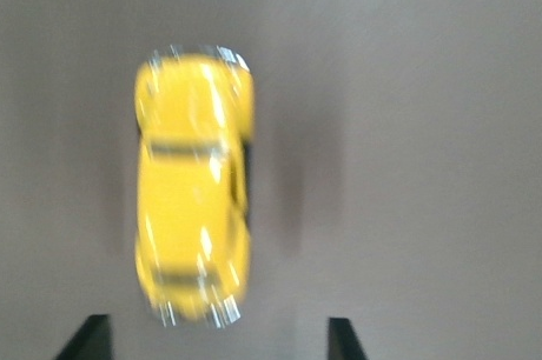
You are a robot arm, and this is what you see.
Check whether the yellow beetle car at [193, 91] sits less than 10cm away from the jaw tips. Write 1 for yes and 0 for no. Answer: 1
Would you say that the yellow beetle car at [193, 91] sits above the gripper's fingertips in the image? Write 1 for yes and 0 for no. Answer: 1
